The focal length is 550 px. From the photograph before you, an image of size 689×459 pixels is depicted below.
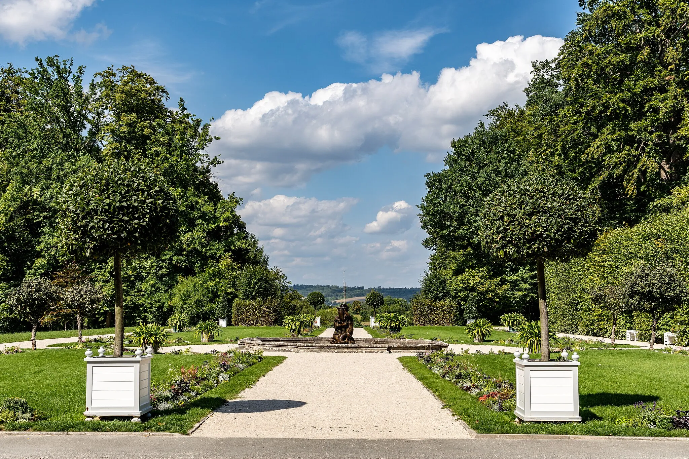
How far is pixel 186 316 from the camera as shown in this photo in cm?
2814

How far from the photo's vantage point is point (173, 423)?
331 inches

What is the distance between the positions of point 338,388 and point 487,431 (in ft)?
16.8

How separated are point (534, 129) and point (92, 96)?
3043 centimetres

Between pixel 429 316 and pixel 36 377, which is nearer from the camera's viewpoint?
pixel 36 377

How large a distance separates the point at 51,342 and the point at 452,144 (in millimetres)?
30441

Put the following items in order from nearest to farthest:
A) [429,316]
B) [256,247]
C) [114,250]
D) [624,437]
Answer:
[624,437], [114,250], [429,316], [256,247]

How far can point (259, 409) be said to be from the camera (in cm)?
999

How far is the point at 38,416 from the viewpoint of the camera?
8836 mm

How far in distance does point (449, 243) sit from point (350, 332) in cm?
1851

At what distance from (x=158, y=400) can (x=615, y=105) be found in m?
28.4

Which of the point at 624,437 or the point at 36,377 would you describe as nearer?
the point at 624,437

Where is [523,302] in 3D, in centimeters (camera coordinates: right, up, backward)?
(1273, -516, -3888)

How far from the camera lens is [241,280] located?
38562mm

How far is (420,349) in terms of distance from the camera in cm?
2169

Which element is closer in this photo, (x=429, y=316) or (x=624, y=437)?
(x=624, y=437)

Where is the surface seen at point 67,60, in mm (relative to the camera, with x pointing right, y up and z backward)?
(-18259, 11153, -36062)

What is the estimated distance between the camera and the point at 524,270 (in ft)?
124

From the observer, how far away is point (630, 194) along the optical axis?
29719 millimetres

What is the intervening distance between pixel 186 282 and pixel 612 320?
83.4 ft

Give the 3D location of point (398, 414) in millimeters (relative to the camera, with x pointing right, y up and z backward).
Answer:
(959, -3265, -9656)

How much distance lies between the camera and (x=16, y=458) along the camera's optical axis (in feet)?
21.7

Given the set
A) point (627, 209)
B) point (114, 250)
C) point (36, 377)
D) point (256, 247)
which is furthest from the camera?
point (256, 247)
